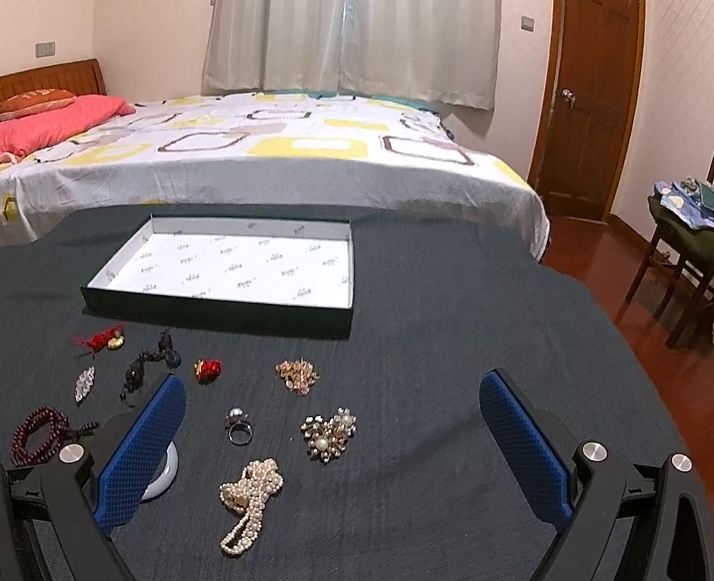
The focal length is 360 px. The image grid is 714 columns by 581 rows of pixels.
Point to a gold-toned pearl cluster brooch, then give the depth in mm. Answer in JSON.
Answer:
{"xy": [328, 435], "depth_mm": 264}

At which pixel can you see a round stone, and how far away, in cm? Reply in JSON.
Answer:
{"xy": [239, 426], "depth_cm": 27.4}

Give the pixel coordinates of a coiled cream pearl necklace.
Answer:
(252, 497)

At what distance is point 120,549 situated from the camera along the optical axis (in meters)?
0.16

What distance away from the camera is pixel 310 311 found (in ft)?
1.17

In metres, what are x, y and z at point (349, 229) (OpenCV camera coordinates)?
(-0.010, -0.090, 0.529)

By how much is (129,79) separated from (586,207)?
3.26m

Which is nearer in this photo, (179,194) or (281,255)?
(281,255)

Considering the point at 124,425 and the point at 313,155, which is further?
the point at 313,155

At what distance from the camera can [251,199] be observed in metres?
0.68

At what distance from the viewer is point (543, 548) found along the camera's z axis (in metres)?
0.19

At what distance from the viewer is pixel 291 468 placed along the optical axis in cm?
24.9

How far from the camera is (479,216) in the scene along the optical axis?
0.70 m

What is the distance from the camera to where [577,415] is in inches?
11.80

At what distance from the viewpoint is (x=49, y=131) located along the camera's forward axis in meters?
0.93

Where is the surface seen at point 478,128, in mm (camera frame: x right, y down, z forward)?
(745, -962, 1941)

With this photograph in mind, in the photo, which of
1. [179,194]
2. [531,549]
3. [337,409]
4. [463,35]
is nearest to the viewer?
[531,549]

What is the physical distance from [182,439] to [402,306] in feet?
0.93

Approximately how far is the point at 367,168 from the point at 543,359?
47.4 cm

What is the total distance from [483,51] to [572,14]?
0.74m
